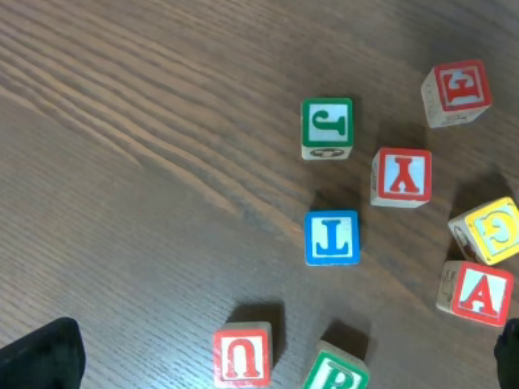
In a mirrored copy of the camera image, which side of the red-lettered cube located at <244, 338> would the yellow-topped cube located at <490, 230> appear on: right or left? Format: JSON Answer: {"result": "left"}
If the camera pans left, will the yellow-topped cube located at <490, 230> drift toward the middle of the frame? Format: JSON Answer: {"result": "no"}
